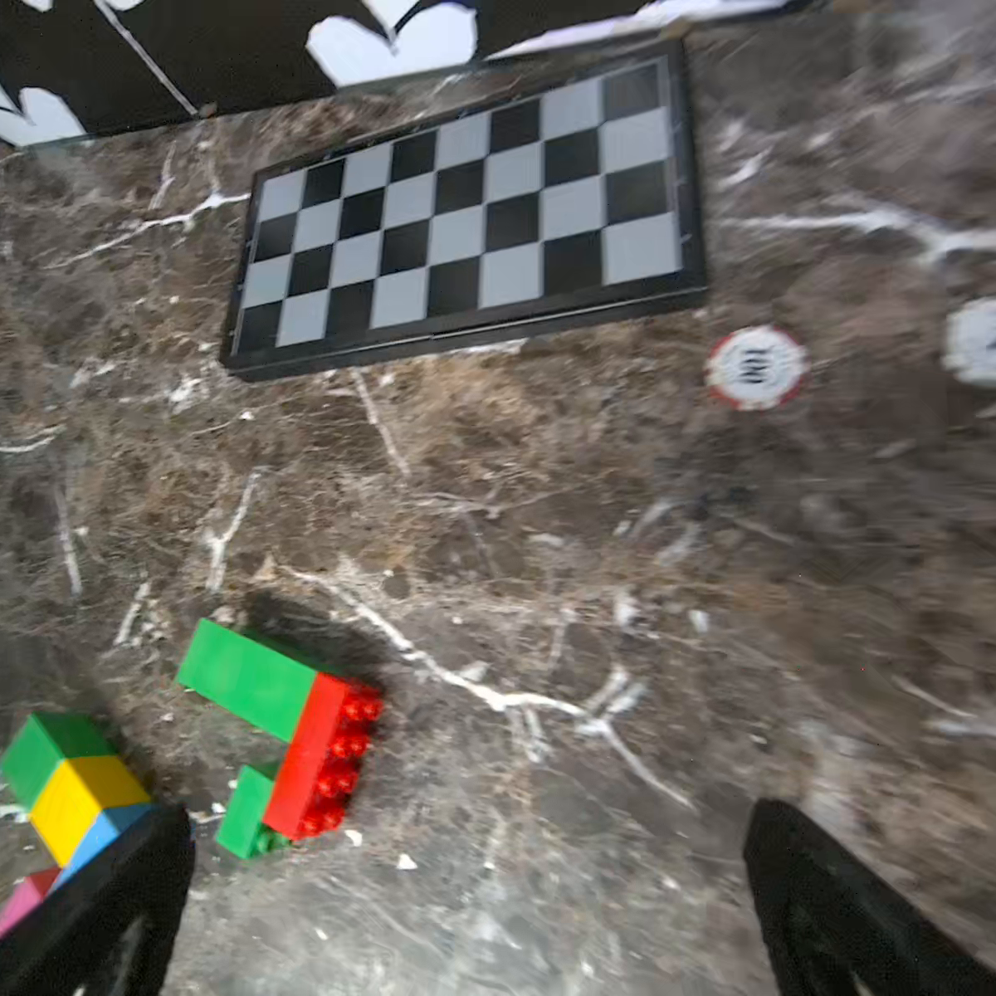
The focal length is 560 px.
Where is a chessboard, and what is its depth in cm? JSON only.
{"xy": [509, 219], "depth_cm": 30.5}
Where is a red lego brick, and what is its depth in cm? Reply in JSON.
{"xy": [315, 779], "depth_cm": 24.3}
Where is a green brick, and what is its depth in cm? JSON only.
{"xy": [232, 669], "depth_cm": 27.4}
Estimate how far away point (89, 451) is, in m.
0.400
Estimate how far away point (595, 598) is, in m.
0.254
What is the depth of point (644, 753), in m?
0.229
